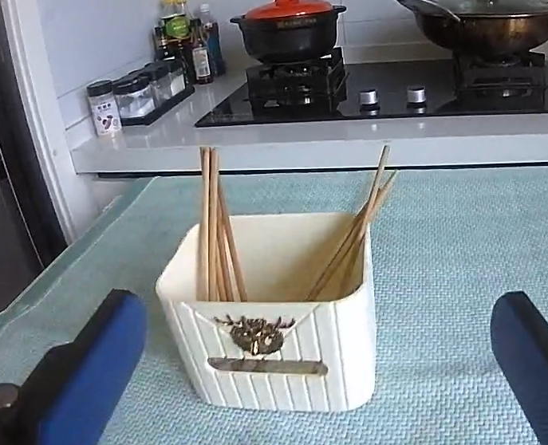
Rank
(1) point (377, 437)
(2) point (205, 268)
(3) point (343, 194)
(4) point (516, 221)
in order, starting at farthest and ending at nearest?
(3) point (343, 194) > (4) point (516, 221) > (2) point (205, 268) > (1) point (377, 437)

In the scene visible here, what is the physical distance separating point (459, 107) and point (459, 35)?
0.449 feet

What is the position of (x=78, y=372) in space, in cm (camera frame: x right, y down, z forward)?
(-4.0, 3.2, 9.3)

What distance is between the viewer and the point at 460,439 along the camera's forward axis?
34.0 cm

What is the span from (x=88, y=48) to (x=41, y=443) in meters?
1.037

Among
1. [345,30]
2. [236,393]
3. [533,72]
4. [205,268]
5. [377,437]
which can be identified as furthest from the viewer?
[345,30]

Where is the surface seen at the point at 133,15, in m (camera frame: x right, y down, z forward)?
(-0.359, -0.501, 1.107)

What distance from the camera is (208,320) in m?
0.359

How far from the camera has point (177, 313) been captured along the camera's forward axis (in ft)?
1.182

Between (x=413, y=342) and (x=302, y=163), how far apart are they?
1.359 feet

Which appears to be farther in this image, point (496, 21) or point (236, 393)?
point (496, 21)

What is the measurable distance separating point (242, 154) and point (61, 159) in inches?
15.06

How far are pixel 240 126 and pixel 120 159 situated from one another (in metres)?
0.239

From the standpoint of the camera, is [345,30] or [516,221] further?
[345,30]

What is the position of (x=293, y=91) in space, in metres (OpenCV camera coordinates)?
(0.038, -0.269, 0.987)

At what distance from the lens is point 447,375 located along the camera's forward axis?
0.395 m

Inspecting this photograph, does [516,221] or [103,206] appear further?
[103,206]

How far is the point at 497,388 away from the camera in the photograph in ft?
1.214

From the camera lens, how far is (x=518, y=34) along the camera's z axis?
0.766 meters

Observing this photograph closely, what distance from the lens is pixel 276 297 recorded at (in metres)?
0.481

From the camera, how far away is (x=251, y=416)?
0.403 metres

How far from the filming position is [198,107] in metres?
1.060

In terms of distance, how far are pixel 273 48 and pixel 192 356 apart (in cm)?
74.6
